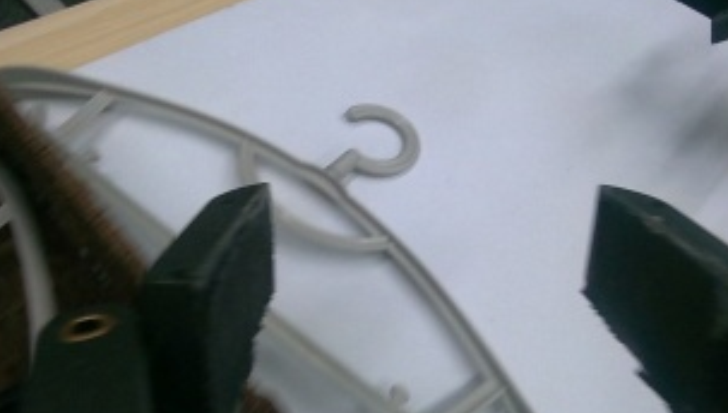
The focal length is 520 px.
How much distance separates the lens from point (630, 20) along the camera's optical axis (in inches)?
20.26

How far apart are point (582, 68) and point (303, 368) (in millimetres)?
361

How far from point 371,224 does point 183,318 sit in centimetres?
27.5

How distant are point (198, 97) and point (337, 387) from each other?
23.7 cm

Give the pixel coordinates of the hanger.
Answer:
(412, 150)

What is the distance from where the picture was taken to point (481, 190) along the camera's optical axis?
14.63 inches

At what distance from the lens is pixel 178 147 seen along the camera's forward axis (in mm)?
365

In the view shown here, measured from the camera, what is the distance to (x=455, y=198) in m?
0.36

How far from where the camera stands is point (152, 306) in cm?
6.8

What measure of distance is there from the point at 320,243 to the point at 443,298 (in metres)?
0.08

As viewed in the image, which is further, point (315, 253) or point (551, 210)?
point (551, 210)

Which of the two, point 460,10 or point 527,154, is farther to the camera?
point 460,10

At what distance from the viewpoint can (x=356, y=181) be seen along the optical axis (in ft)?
1.20

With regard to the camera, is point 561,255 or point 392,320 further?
point 561,255

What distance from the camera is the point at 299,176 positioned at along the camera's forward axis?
0.36 meters

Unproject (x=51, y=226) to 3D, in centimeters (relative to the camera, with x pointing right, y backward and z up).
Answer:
(-17.9, -30.6, -1.1)

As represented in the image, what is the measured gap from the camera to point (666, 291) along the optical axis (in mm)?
76

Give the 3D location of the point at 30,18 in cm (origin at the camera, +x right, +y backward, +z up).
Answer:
(-92.5, -146.1, 52.4)
